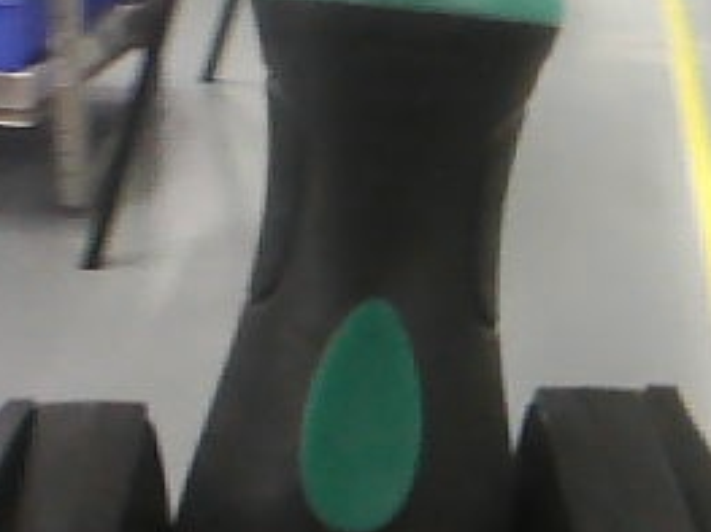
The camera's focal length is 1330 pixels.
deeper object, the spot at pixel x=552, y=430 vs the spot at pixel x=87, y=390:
the spot at pixel x=87, y=390
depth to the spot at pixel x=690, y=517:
93 mm
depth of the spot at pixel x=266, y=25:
119 mm
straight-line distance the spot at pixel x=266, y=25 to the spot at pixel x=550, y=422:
44 mm
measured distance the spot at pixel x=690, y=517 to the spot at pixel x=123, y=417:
42 mm
